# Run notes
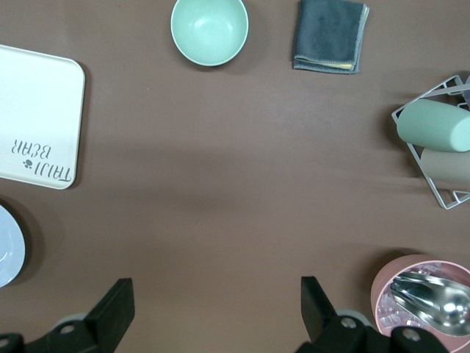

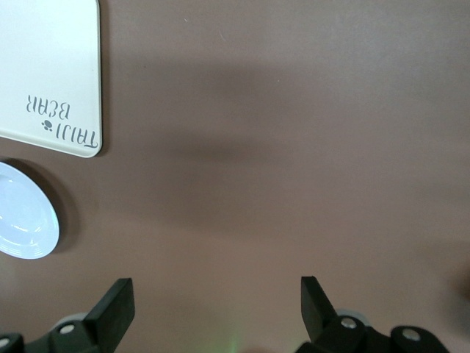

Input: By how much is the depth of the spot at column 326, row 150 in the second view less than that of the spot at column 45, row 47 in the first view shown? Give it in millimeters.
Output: 141
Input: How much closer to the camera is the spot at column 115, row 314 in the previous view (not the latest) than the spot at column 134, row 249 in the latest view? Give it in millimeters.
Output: 440
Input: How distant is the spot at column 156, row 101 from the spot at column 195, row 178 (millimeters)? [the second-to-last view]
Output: 173
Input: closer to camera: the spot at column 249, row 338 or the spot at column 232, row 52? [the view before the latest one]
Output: spot at column 232, row 52
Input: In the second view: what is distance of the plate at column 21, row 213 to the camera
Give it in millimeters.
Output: 571
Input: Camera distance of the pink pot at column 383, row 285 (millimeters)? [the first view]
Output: 520
